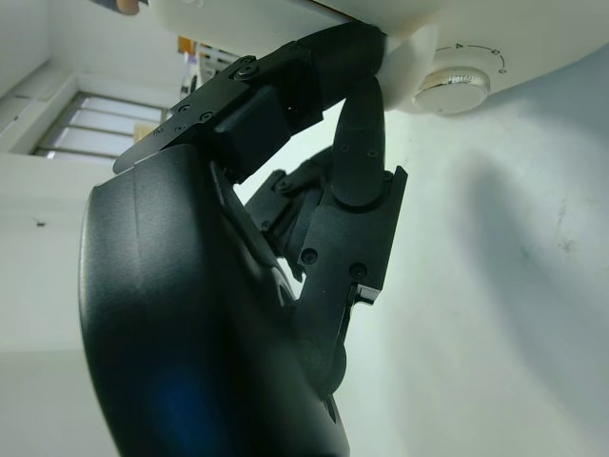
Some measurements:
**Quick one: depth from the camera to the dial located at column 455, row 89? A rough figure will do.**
~0.10 m.

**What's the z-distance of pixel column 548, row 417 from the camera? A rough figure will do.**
~0.10 m.

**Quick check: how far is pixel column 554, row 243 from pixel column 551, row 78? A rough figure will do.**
~0.06 m.

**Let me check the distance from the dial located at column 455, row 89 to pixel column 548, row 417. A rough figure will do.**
~0.12 m.

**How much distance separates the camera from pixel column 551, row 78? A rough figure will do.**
~0.09 m.

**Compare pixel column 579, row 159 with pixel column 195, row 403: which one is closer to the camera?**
Pixel column 195, row 403.

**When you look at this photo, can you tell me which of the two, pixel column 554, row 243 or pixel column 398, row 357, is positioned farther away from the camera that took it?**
Pixel column 398, row 357.

